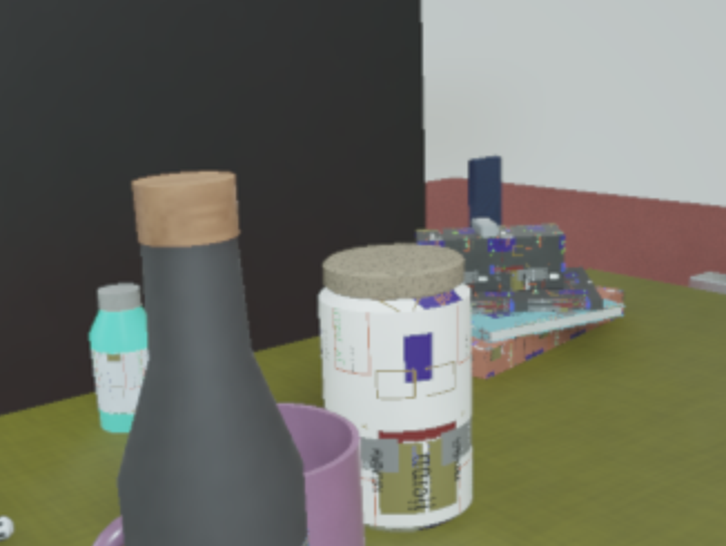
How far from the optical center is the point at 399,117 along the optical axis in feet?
4.43

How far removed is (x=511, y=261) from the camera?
2.973 feet

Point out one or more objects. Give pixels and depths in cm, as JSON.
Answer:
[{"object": "jar", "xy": [401, 377], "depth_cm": 54.0}, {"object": "bottle", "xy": [119, 355], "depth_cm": 71.7}]

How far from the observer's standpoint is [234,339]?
11.84 inches

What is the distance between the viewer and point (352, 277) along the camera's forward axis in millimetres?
538

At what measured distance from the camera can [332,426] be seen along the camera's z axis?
43.9cm

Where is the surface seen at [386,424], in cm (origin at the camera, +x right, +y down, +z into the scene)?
(1.3, 8.2, 54.6)

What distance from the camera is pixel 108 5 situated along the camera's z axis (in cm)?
108.6

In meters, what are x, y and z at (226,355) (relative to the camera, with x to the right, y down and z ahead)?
(-0.040, 0.024, 0.299)

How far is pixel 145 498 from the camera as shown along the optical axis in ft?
0.97

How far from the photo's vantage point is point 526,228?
935 mm
